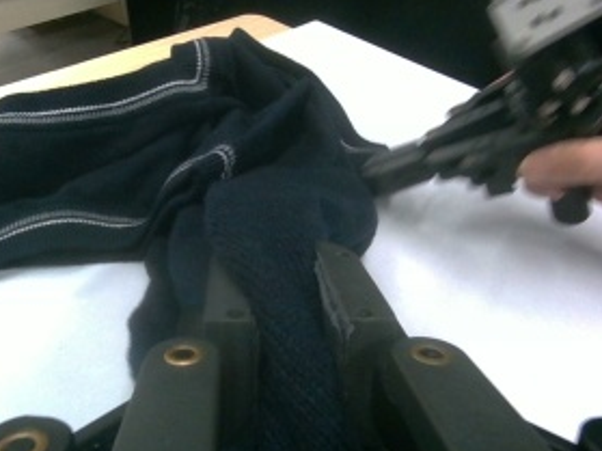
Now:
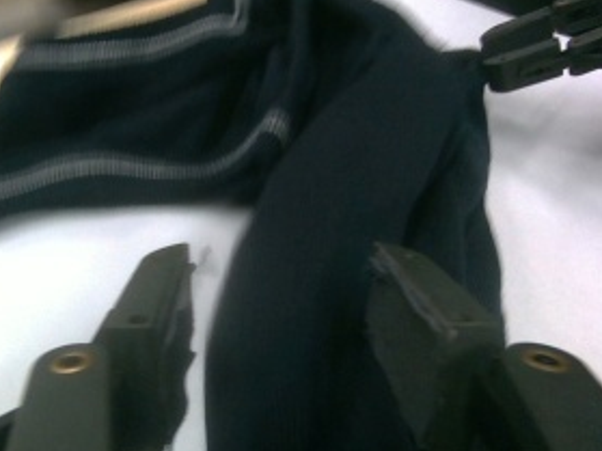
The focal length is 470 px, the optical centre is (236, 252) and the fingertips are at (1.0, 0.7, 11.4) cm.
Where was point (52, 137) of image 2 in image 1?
[21, 193]
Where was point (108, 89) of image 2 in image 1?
[76, 141]
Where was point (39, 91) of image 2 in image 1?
[10, 145]
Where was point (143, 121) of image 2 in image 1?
[109, 173]
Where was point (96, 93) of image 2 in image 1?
[64, 146]
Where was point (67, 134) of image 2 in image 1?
[37, 191]
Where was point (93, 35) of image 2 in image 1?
[62, 89]
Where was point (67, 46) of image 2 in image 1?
[37, 99]
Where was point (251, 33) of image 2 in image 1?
[212, 89]
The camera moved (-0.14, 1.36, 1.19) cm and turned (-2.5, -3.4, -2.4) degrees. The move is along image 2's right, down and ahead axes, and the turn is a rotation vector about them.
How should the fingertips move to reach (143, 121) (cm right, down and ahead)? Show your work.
In image 1: (109, 173)
Lens distortion: small
Corrected for the turn = (109, 173) rotated by (2.5, 3.4, 2.4) degrees = (141, 148)
Disparity in y = 148 − 121 = 27 px
Pixels from centre = 148 − 252 = -104 px
Depth = (focal length × move down − pixels from centre × move ahead) ÷ disparity = (470 × 1.36 − (-104) × 1.19) ÷ 27 = (639.2 − (-123.76)) ÷ 27 = 762.96 ÷ 27 = 28.3 cm
Right of the camera = (x − centre x) × depth ÷ focal length = (143 − 236) × 28.3 ÷ 470 = -5.6 cm
Down from the camera = (y − centre y) × depth ÷ focal length = (121 − 252) × 28.3 ÷ 470 = -7.9 cm
Offset = (right, down, depth) − fingertips = (-5.6, -7.9, 28.3) − (1.0, 0.7, 11.4) = (-6.6, -8.6, 16.9) cm
Would the fingertips close on that exact spot? no
